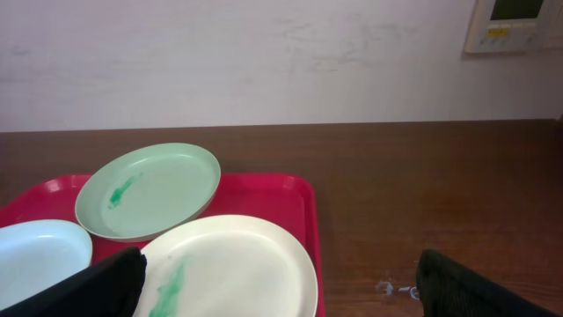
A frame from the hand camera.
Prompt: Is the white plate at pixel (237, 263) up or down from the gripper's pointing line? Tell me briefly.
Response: The gripper should go down.

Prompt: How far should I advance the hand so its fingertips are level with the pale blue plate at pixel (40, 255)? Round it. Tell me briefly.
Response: 17 centimetres or so.

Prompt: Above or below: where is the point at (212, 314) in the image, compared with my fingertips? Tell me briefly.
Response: The point at (212, 314) appears below the fingertips in the image.

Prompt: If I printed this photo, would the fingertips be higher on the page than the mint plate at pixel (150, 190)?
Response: No.

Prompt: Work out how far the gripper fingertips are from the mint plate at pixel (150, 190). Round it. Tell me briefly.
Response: It's 36 centimetres.

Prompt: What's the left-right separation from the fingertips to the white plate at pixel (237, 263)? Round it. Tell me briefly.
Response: I'd say 4 centimetres to the left.

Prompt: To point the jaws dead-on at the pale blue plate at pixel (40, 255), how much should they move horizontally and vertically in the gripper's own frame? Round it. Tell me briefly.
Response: Move 27 centimetres to the left and 16 centimetres down.

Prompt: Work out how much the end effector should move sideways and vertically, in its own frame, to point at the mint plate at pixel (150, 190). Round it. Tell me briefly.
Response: Go 18 centimetres to the left and 14 centimetres down.

